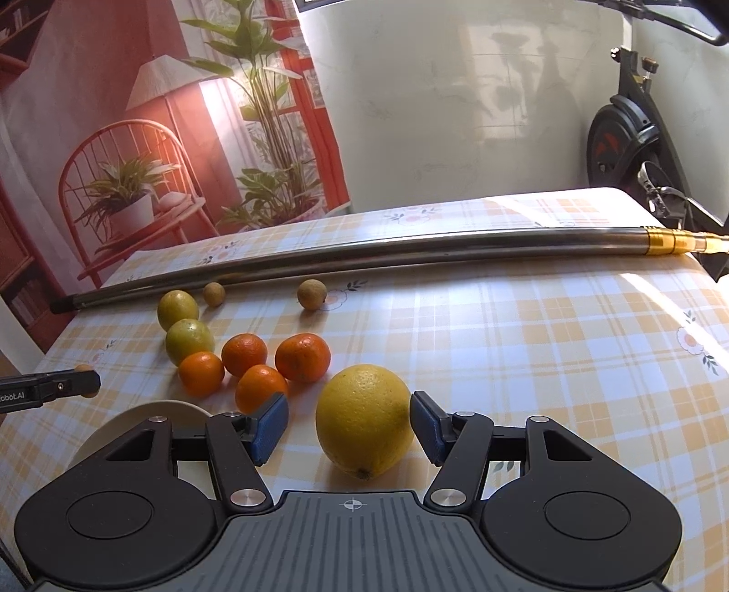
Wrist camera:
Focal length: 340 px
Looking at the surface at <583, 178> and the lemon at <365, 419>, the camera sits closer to the lemon at <365, 419>.
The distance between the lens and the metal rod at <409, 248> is 30.9 cm.
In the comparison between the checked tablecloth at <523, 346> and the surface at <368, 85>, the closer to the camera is the checked tablecloth at <523, 346>.
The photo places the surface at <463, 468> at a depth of 6.9 cm.
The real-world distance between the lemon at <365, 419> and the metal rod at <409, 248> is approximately 19.9 cm.
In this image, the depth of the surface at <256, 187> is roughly 100.2 cm.
